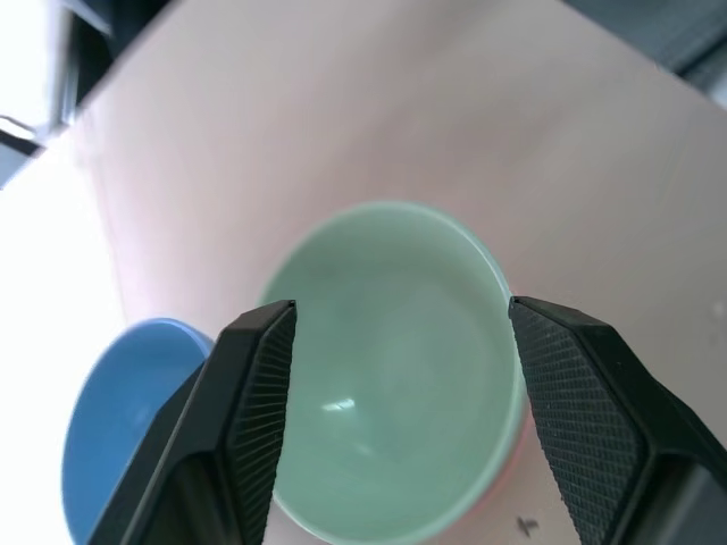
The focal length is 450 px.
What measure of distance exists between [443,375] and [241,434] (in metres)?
0.153

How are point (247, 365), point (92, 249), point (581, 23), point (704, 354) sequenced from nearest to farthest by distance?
point (247, 365) < point (704, 354) < point (581, 23) < point (92, 249)

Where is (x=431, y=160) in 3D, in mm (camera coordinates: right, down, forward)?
(39, -66, 262)

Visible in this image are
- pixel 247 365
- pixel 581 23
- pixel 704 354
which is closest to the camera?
pixel 247 365

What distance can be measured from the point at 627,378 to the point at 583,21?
25.4 centimetres

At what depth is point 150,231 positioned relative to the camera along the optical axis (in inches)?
15.82

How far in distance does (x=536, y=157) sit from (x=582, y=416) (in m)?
0.189

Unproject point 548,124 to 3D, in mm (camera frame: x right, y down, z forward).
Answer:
(97, -79, 235)

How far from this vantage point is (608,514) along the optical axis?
64 mm

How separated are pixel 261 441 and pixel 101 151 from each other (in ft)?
1.741

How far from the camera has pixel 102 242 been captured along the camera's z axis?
438 mm

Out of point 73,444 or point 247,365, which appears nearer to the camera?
point 247,365

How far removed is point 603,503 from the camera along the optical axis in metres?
0.065

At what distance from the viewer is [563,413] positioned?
0.077m

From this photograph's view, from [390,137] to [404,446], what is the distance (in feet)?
0.601

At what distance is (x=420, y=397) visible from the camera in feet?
0.682

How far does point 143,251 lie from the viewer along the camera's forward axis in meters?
0.396

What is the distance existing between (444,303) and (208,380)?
15.9cm

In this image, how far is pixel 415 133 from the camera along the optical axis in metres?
0.275

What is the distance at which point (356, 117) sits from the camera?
304 millimetres

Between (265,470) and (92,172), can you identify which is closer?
(265,470)

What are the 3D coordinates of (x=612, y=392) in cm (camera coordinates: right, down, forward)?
(3.6, 1.7, 6.4)

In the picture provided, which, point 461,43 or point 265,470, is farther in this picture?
point 461,43
